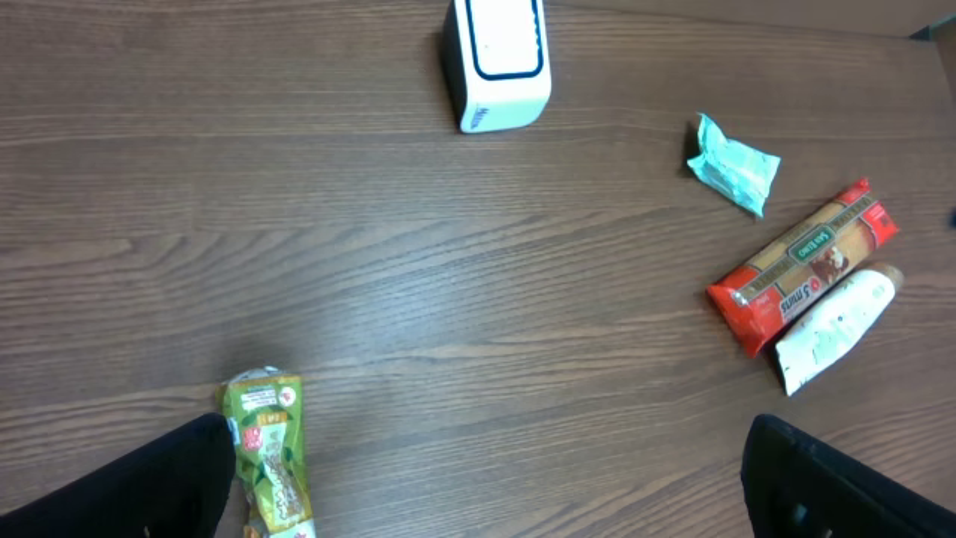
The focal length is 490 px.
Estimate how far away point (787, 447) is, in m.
0.078
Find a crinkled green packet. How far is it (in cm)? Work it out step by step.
Pixel: (732, 166)
Endpoints: (717, 190), (743, 145)
Size in the image = √((743 - 717)² + (190 - 145)²) = 52 px
Physical size ≈ 6.4 cm
Depth = focal length · physical size / size in the image = 490 · 6.4 / 52 = 60.3 cm
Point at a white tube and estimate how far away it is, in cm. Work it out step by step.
Pixel: (831, 328)
Endpoints: (816, 306), (854, 344)
Size in the image = √((854 - 816)² + (344 - 306)²) = 54 px
Physical size ≈ 6.3 cm
Depth = focal length · physical size / size in the image = 490 · 6.3 / 54 = 57.2 cm
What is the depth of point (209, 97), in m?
0.433
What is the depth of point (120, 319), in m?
0.379
